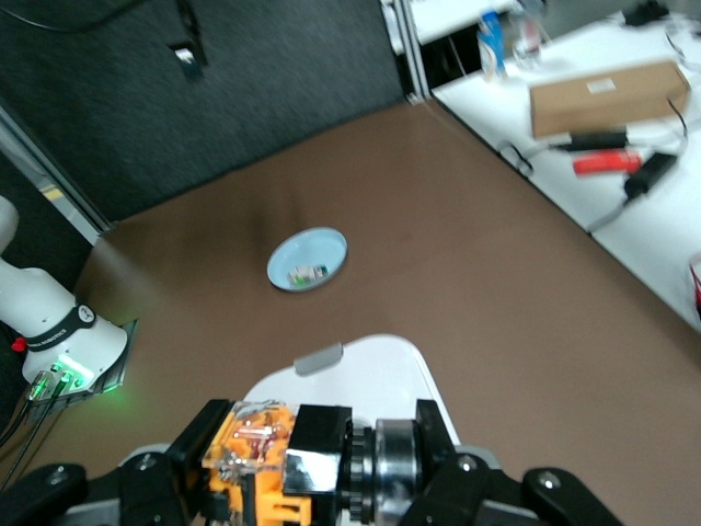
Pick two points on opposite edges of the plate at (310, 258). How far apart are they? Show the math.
Actual size ≈ 18.2 cm
Edge pixels: (270, 279), (345, 241)
Apparent size = √((345 - 270)² + (279 - 241)²) = 84 px
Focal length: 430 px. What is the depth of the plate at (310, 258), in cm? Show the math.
Distance from the camera = focal length · actual size / apparent size = 430 · 18.2 / 84 = 93.2 cm
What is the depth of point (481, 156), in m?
1.03
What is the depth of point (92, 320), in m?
0.87
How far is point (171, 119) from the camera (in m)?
1.34
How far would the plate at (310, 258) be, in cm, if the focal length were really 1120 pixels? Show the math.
Distance from the camera = focal length · actual size / apparent size = 1120 · 18.2 / 84 = 242.7 cm
